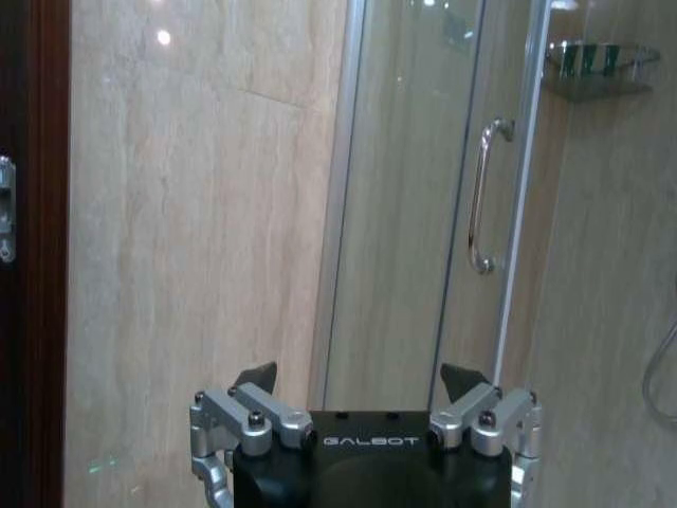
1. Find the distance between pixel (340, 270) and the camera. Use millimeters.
818 millimeters
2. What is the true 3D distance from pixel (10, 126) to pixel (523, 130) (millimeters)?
891 millimeters
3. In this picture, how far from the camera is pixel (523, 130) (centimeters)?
45.4 centimeters
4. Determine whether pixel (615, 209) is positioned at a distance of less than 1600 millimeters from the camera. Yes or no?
yes
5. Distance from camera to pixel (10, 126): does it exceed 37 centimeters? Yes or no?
yes
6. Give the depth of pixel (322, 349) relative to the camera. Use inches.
33.0 inches
